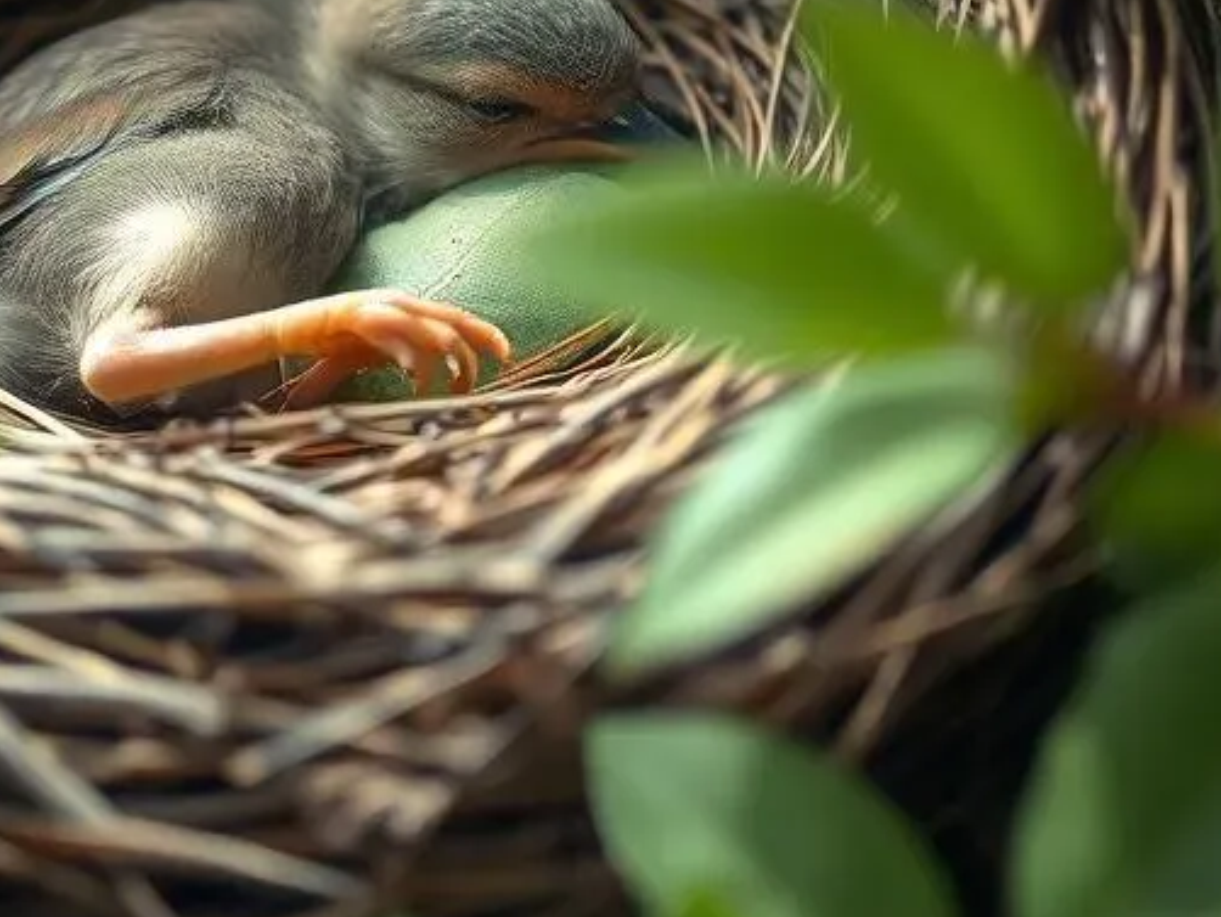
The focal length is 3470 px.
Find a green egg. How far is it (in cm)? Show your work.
Location: (480, 263)
Endpoints: (341, 387), (601, 183)
Span in pixels = √((601 − 341)² + (387 − 183)²) = 330 px
Actual span ≈ 2.1 cm
Depth = focal length × actual span ÷ span in pixels = 3470 × 2.1 ÷ 330 = 22.1 cm
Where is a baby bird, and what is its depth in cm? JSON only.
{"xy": [261, 171], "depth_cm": 22.1}
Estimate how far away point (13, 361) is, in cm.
22.2
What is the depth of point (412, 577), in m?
0.164
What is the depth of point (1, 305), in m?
0.221
